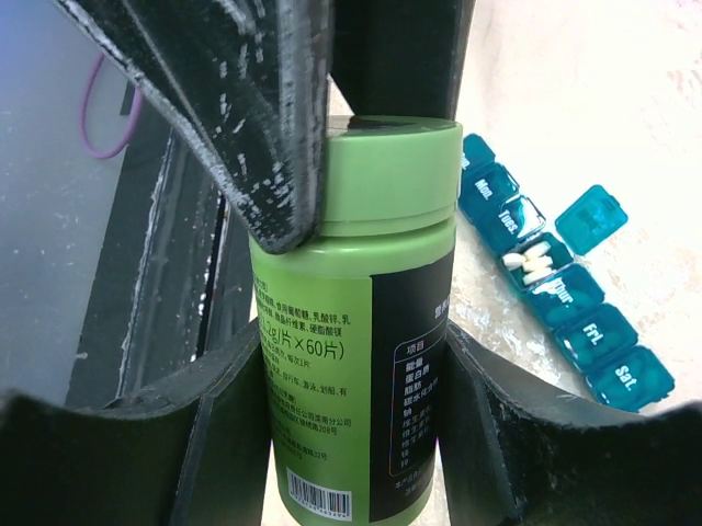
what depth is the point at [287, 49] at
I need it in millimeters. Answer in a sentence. As far as I can tell, the point at [287, 49] is 61mm from the camera.
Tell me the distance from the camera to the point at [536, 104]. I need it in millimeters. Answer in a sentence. The point at [536, 104] has a depth from the camera of 323mm.
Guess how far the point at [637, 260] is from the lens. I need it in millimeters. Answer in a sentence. The range from the camera to the point at [637, 260] is 274mm.
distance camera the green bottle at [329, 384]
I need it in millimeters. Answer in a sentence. From the lens, the green bottle at [329, 384] is about 94mm away.
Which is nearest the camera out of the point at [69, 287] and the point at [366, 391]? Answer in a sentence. Depth-wise, of the point at [69, 287] and the point at [366, 391], the nearer is the point at [366, 391].
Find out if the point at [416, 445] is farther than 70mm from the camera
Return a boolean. True
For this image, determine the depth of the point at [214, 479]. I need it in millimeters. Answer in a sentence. The camera is separated from the point at [214, 479] by 77mm.
